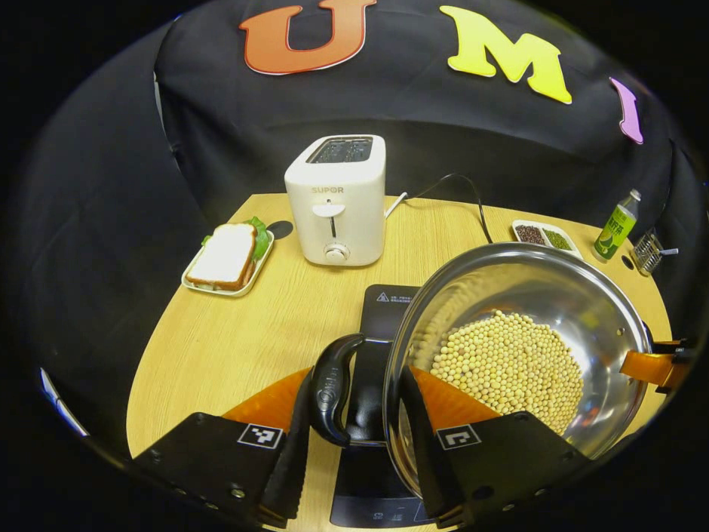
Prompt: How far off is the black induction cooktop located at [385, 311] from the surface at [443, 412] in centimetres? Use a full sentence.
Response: The segment joining the surface at [443, 412] and the black induction cooktop located at [385, 311] has a length of 16.3 cm.

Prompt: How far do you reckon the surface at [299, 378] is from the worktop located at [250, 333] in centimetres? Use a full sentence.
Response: distance from the surface at [299, 378] to the worktop located at [250, 333] is roughly 18.6 cm

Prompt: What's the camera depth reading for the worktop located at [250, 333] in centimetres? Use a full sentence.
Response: The worktop located at [250, 333] has a depth from the camera of 27.9 cm.

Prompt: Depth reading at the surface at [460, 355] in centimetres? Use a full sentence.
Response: The surface at [460, 355] lies at roughly 18.4 cm from the camera.

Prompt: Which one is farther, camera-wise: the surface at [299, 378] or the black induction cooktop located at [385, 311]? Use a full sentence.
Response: When the surface at [299, 378] and the black induction cooktop located at [385, 311] are compared by camera distance, the farther is the black induction cooktop located at [385, 311].

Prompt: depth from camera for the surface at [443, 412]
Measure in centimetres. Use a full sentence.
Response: From where the picture was taken, the surface at [443, 412] is about 8.2 cm away.

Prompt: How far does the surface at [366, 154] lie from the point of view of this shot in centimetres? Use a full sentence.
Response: In this image, the depth of the surface at [366, 154] is roughly 29.9 cm.

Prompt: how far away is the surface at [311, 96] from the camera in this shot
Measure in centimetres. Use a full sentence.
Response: Along the camera's viewing axis, the surface at [311, 96] is 38.2 cm out.

